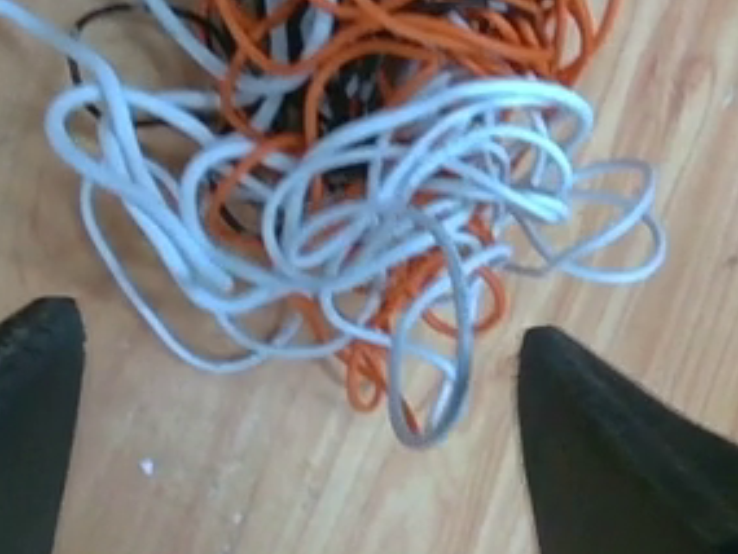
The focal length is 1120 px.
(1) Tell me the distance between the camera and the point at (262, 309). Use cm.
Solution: 21.7 centimetres
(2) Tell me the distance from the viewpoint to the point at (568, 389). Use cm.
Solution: 12.1 centimetres
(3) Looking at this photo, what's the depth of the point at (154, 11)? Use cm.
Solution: 19.5 centimetres
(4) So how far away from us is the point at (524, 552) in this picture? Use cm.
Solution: 25.0 centimetres
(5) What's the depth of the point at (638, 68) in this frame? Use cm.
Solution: 23.6 centimetres
